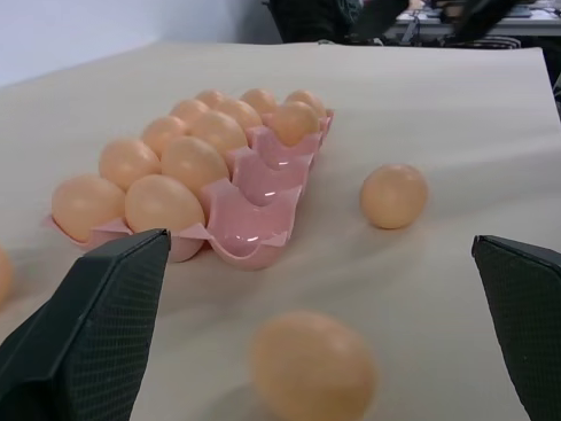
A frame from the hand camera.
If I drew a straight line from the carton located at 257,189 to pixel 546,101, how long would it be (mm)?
They're about 416 millimeters apart.
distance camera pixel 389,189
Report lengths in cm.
Maybe 26.4 centimeters.
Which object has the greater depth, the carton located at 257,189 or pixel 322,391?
The carton located at 257,189 is deeper.
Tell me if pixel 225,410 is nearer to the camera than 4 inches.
No
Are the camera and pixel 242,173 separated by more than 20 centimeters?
Yes
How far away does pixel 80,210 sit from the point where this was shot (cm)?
I'd estimate 23.8 centimeters.
